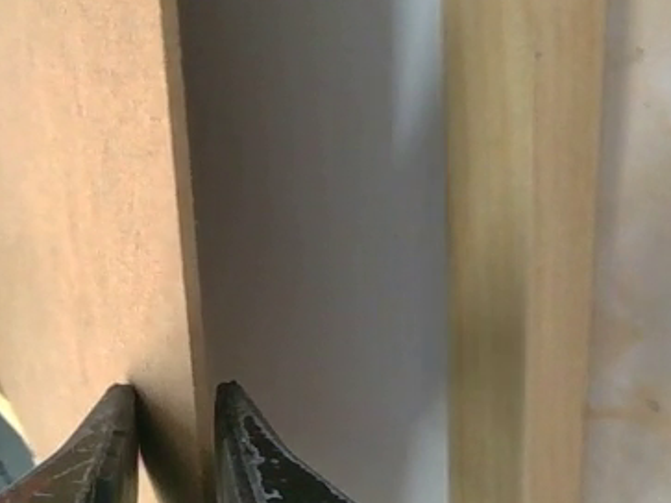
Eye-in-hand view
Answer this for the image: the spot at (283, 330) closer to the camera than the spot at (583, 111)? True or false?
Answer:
False.
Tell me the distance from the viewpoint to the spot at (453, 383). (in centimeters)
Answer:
Its depth is about 14.2 centimetres.
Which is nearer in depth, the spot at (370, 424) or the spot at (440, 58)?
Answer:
The spot at (440, 58) is nearer.
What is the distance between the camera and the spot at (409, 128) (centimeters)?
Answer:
Close to 14.2 centimetres.
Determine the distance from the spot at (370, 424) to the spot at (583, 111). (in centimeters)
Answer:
The distance is about 8.2 centimetres.
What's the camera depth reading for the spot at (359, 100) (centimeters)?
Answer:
About 14.9 centimetres from the camera.
